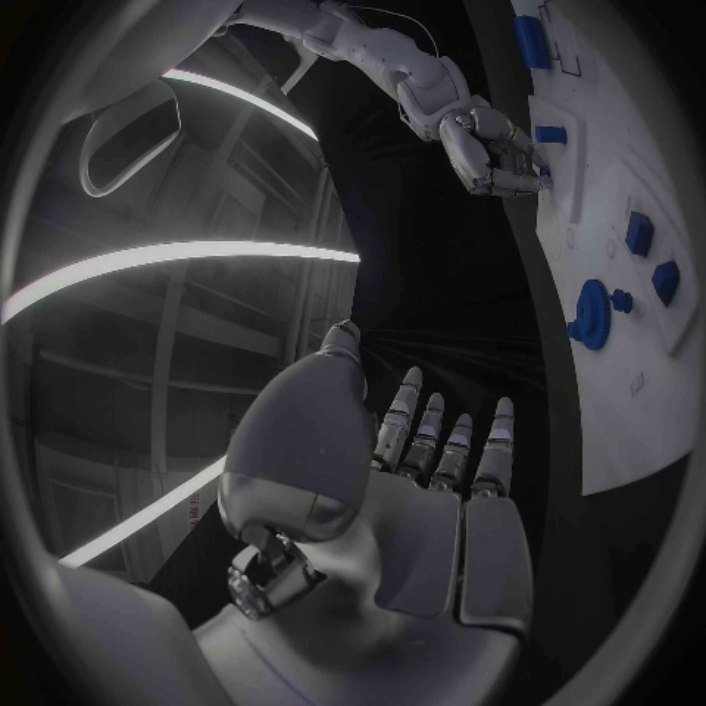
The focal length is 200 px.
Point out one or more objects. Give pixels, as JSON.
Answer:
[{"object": "peg", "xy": [549, 133]}]

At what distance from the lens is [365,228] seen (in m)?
1.542

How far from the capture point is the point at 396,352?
54.22 inches

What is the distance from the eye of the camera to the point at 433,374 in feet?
3.623

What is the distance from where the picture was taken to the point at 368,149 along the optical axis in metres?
1.103

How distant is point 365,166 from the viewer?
120.2 cm
